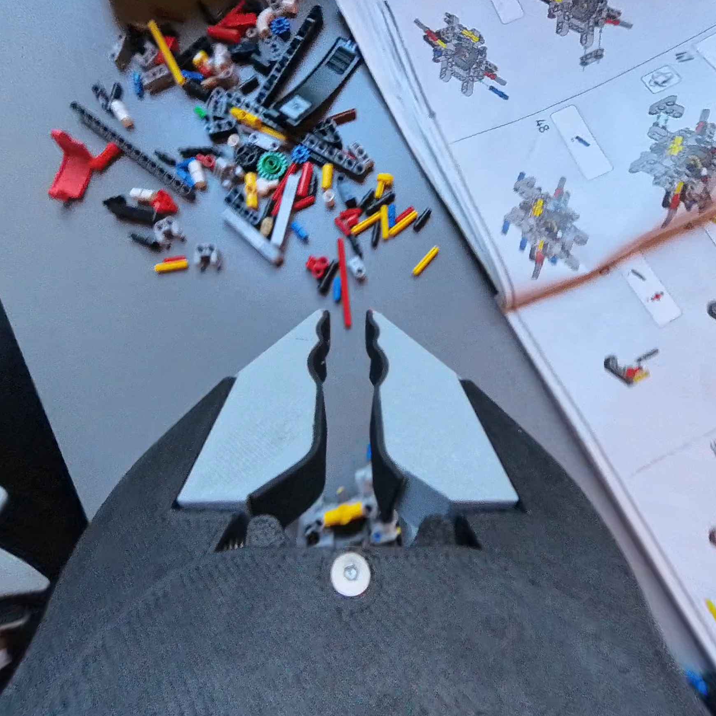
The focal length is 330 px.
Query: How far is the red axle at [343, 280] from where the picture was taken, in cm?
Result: 23.0 centimeters or so.
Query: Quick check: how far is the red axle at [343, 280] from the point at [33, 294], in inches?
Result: My estimate is 9.2 inches.
